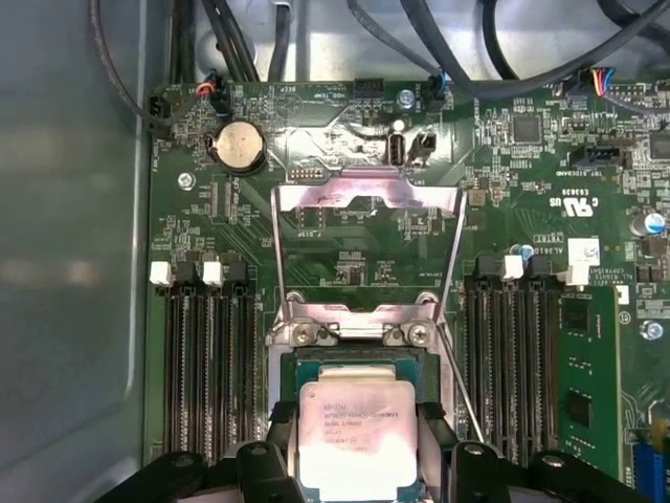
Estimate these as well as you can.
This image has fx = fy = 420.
Query: Depth estimate for the spot at pixel (x=369, y=321), please.
Result: Depth: 17.0 cm.
Query: The spot at pixel (x=651, y=359) is how far from the camera?
Result: Maybe 17.0 cm.
Query: Does the spot at pixel (x=515, y=430) appear deeper in the image than the spot at pixel (x=23, y=361)? Write 1 for yes and 0 for no.
Result: 1
Query: How far does the camera sit from the spot at pixel (x=423, y=132)?
Result: It's roughly 17.7 cm from the lens.
Query: depth from camera for the spot at pixel (x=597, y=399)
Result: Looks like 14.4 cm.
